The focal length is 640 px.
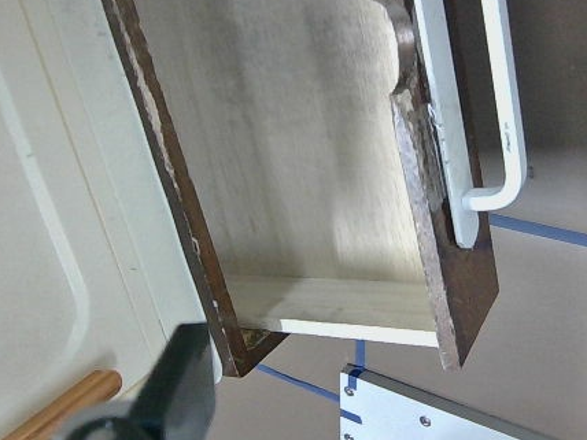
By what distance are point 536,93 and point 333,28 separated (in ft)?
0.519

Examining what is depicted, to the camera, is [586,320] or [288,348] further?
[288,348]

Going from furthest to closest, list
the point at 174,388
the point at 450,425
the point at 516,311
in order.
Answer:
1. the point at 450,425
2. the point at 516,311
3. the point at 174,388

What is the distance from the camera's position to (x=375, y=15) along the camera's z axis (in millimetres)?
321

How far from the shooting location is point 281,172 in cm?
40.0

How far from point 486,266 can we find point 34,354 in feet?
0.727

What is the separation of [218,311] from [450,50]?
0.182m

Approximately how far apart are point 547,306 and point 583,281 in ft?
0.121

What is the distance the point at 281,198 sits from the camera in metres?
0.409

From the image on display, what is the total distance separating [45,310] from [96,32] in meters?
0.127

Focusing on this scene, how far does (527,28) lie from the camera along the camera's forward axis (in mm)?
394

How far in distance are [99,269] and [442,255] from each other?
0.156 meters

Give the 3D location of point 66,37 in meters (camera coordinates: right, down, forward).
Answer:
(-0.100, -0.081, 0.291)

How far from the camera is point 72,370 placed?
0.297 meters

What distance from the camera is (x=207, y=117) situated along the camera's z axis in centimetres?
41.2

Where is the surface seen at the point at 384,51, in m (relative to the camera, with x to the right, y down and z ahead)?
(0.047, -0.088, 0.326)

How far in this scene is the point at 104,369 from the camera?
309 millimetres

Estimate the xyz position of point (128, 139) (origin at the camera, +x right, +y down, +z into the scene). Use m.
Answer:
(-0.079, -0.039, 0.317)

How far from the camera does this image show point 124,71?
31.4cm

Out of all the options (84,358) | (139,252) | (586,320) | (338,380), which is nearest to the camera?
(84,358)

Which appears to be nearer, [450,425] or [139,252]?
[139,252]

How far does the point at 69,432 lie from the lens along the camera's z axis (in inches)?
4.15

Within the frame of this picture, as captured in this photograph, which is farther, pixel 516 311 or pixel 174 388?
pixel 516 311
